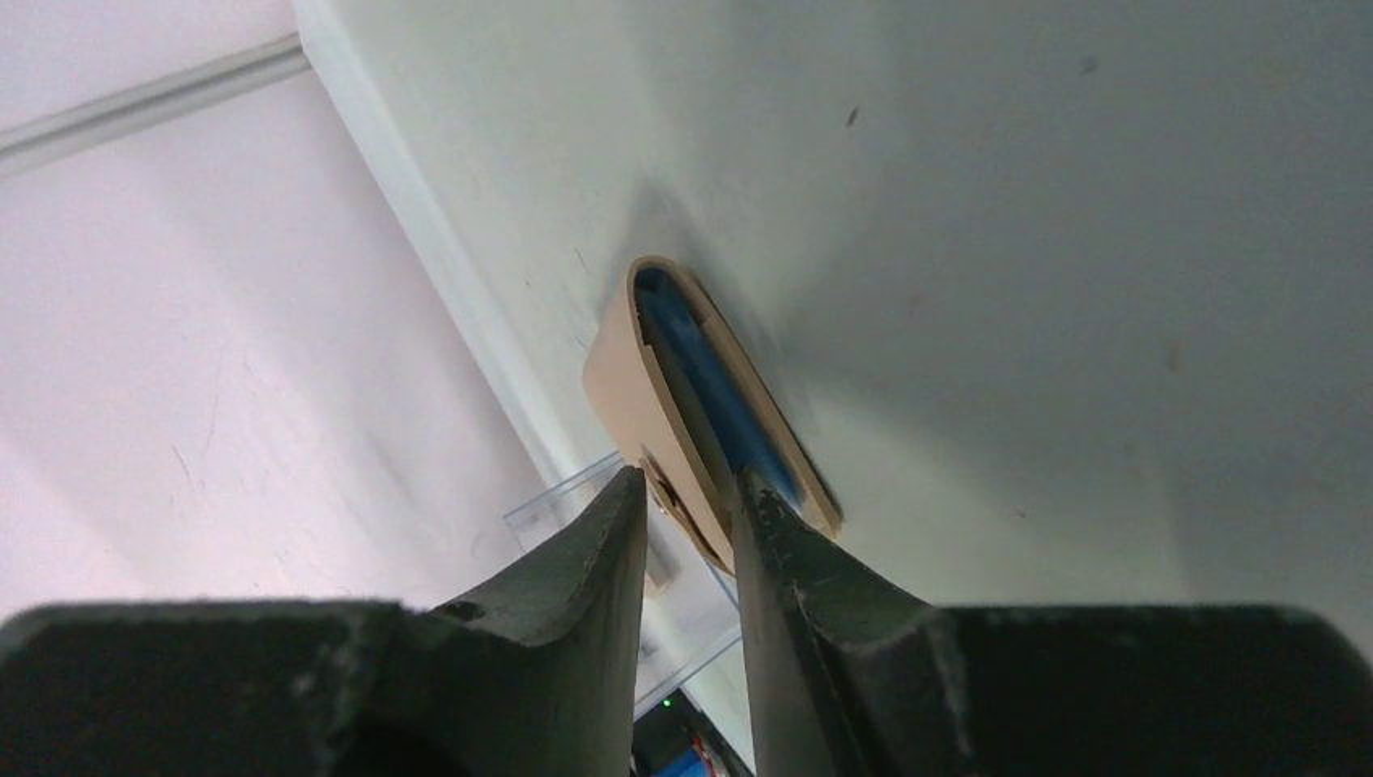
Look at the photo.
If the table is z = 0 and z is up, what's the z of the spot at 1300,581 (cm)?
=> Measured up from the table, the spot at 1300,581 is at 0.0cm.
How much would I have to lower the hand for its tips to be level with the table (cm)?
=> The tool tip's height over the table is 2.4cm.
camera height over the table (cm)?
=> The camera is 6.1cm above the table.
